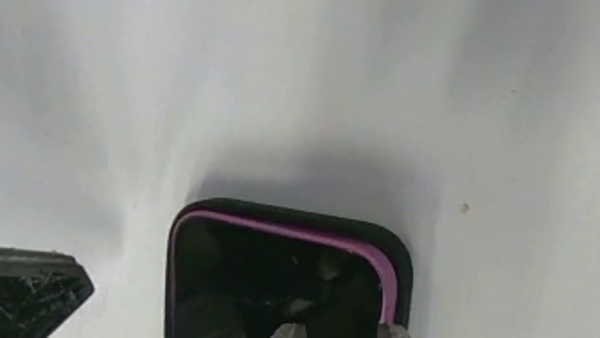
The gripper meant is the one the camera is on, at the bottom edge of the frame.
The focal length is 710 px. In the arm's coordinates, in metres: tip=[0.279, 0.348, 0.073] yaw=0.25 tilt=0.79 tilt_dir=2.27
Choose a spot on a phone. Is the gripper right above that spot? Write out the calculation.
Phone: pixel (252, 268)
Going straight down, the gripper lands at: (411, 278)
Error right in the picture ≈ -0.048 m
Error up in the picture ≈ 0.000 m
Picture right, in the arm's axes = (cos(yaw), sin(yaw)) = (cos(0.25), sin(0.25)) = (0.969, 0.247)
Picture up, in the arm's axes = (-sin(yaw), cos(yaw)) = (-0.247, 0.969)
Move = error right * picture right + error up * picture up = -0.048 * (0.969, 0.247) + 0.000 * (-0.247, 0.969) = (-0.047, -0.012) m
New position = tip + move = (0.279, 0.348) + (-0.047, -0.012) = (0.232, 0.336) m
Length of the move = sqrt((-0.047)^2 + (-0.012)^2) = 0.049 m
Lined up (within 0.02 m)? 0.049 >= 0.02, so no
